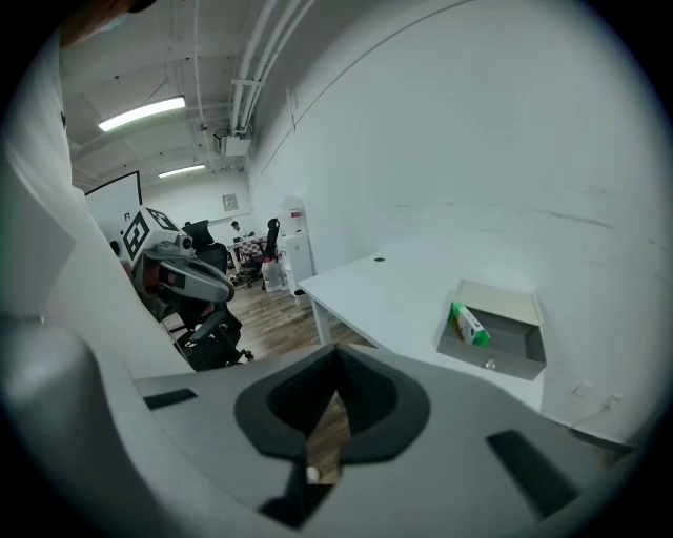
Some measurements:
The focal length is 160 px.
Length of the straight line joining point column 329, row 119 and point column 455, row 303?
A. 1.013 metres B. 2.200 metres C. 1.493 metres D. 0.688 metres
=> C. 1.493 metres
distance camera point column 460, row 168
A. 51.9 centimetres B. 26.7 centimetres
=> A. 51.9 centimetres
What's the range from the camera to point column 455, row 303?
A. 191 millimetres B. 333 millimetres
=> B. 333 millimetres
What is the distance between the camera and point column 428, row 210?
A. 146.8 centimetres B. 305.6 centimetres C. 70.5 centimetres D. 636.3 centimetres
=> C. 70.5 centimetres
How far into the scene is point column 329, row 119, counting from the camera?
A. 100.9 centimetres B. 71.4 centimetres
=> A. 100.9 centimetres
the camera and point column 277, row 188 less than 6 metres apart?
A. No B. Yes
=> B. Yes
